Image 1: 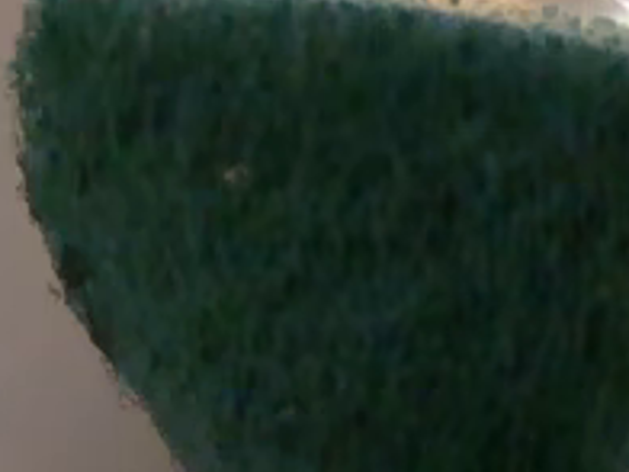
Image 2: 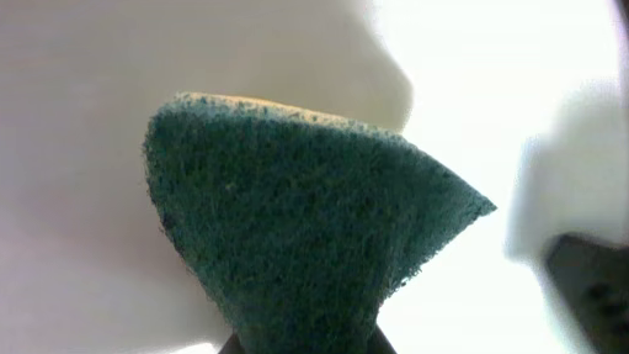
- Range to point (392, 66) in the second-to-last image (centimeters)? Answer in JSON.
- {"answer_cm": 6.0}
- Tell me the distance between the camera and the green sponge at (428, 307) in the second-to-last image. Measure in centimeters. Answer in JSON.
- {"answer_cm": 6.3}
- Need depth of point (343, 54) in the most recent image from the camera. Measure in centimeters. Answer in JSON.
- {"answer_cm": 8.4}
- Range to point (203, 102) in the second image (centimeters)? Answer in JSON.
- {"answer_cm": 6.3}
